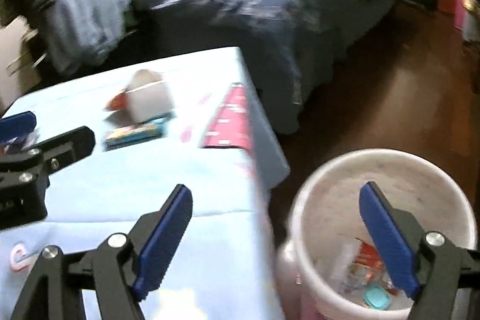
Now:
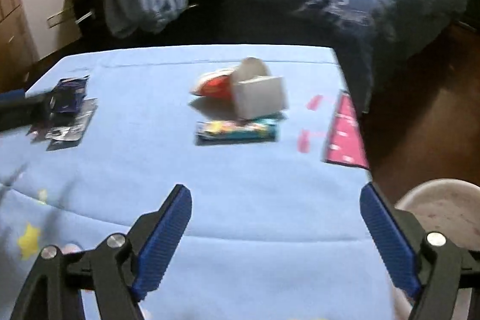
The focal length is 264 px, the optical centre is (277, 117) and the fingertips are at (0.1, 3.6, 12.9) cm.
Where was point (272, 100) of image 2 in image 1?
[159, 102]
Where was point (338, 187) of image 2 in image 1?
[209, 168]
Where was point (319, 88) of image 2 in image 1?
[213, 84]
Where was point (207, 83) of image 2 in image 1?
[114, 98]
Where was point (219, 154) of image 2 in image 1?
[119, 155]
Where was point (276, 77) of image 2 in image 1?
[161, 82]
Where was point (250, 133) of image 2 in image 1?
[142, 133]
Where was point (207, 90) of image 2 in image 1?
[114, 104]
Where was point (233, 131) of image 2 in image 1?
[129, 134]
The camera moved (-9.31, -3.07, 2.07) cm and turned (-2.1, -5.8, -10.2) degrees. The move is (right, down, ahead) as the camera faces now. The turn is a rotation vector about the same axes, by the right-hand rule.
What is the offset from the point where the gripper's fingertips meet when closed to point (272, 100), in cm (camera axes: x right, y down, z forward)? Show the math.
In image 1: (159, 102)
Lens distortion: too large to triangulate
Estimated depth ≈ 26.5 cm
Right of the camera = (x - centre x) × depth / focal length = (272 - 277) × 26.5 / 264 = -0.5 cm
Down from the camera = (y - centre y) × depth / focal length = (100 - 117) × 26.5 / 264 = -1.7 cm
Offset = (right, down, depth) - fingertips = (-0.5, -1.7, 26.5) - (0.1, 3.6, 12.9) = (-0.6, -5.3, 13.6) cm
Is that point where the fingertips would close? no
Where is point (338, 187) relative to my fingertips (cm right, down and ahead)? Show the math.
In image 1: (209, 168)
Lens distortion: small
With the camera's turn undone = (209, 168) rotated by (2.1, 5.8, 10.2) degrees = (230, 147)
Disparity in x = 230 - 338 = -108 px
Pixels from centre = 230 - 277 = -47 px
Depth = (focal length × move right - pixels from centre × move ahead) / disparity = (264 × (-9.31) - (-47) × 2.07) / (-108) = (-2457.84 - (-97.29)) / (-108) = -2360.55 / (-108) = 21.9 cm
Right of the camera ≈ 5.3 cm
Down from the camera ≈ 6.1 cm
Offset = (right, down, depth) - fingertips = (5.3, 6.1, 21.9) - (0.1, 3.6, 12.9) = (5.2, 2.5, 9.0) cm
Is that point where the fingertips would close? no
